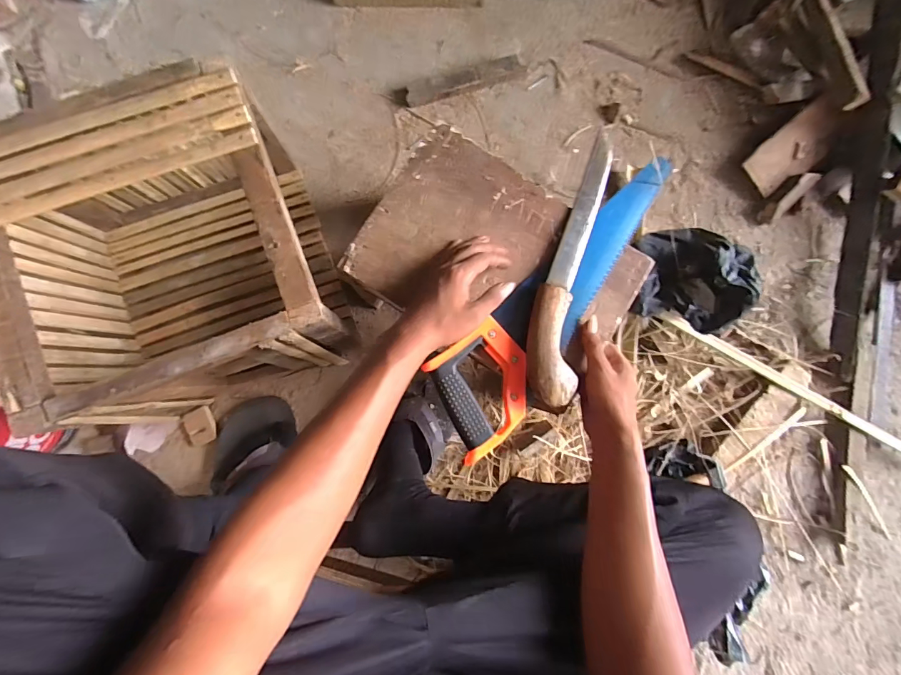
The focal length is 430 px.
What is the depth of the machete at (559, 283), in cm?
51.1
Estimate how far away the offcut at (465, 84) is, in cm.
75.0
